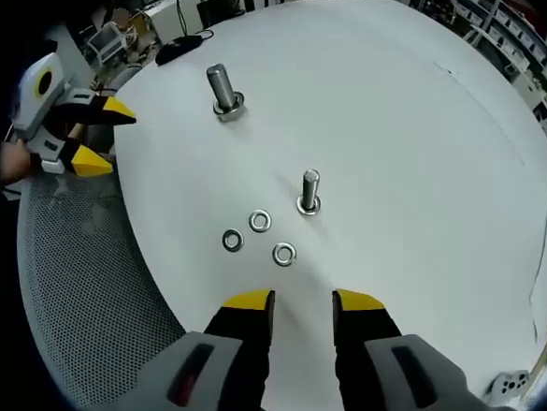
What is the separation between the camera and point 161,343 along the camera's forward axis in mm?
141

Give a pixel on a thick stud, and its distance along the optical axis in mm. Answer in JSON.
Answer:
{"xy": [224, 91], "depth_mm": 171}

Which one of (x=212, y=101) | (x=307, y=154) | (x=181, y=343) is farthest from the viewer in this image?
(x=212, y=101)

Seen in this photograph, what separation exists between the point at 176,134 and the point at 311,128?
0.544 ft

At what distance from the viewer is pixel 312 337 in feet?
0.449

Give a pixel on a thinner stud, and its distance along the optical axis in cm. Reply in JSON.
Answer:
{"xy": [309, 192], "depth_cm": 12.8}

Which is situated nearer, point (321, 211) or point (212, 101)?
point (321, 211)

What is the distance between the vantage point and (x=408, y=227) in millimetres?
151

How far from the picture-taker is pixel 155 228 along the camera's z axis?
7.24 inches

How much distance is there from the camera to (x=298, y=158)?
7.23 inches

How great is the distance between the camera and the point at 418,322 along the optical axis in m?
0.123

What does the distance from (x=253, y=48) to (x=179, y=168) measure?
0.805 ft

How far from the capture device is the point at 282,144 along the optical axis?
19.0cm

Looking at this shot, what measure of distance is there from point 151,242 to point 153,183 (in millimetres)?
69

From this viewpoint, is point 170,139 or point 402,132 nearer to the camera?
point 402,132

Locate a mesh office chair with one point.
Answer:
(78, 271)

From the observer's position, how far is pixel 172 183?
19.6 cm

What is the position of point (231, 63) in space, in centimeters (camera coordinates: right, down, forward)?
(-7.4, -22.5, 25.1)

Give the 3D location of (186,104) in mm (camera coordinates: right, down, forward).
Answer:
(-126, -140, 233)

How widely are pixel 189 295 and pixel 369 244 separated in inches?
6.71
